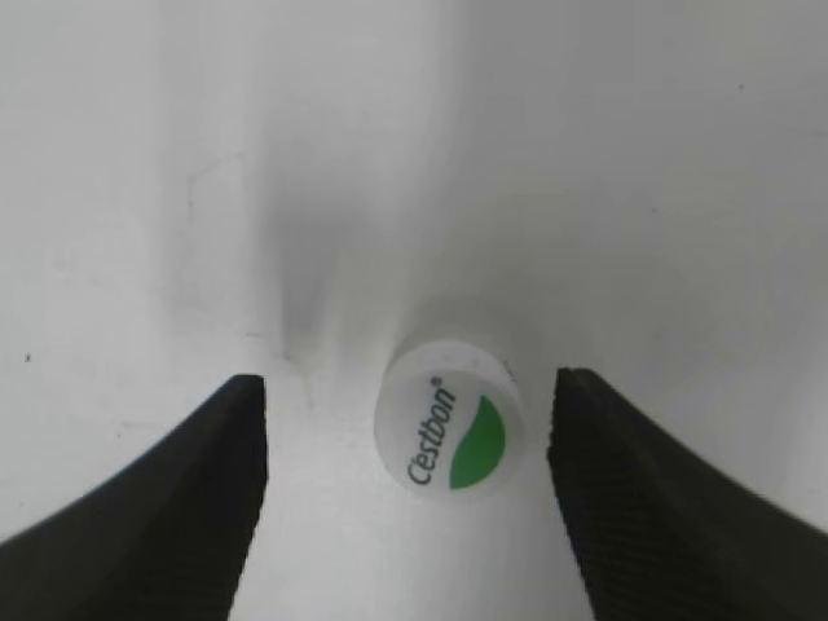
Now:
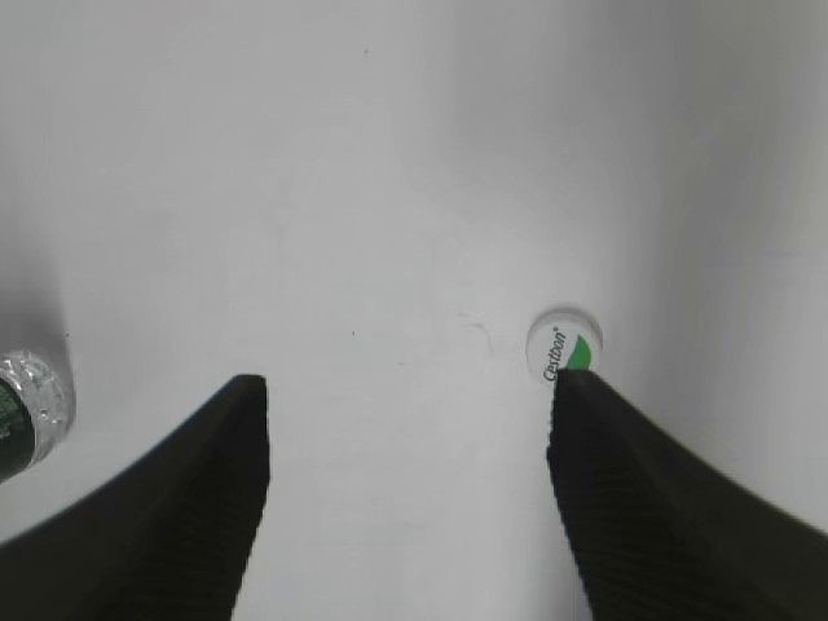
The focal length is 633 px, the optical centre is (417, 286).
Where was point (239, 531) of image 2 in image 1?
on the gripper
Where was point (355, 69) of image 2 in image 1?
out of view
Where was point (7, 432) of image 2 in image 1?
out of view
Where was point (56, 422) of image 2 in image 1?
out of view
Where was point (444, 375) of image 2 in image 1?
hidden
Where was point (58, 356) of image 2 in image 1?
out of view
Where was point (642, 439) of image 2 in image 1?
on the gripper
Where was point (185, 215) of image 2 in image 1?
out of view
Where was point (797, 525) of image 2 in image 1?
on the gripper
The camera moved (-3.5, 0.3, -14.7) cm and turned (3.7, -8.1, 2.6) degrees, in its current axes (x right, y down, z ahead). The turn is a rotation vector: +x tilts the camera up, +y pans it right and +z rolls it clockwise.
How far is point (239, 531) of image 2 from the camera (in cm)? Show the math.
Match in image 1: it moves with the camera, so can't triangulate
Estimated depth ≈ 10.3 cm
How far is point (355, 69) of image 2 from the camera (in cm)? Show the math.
Match in image 1: out of view, so can't triangulate
Estimated depth ≈ 27.0 cm
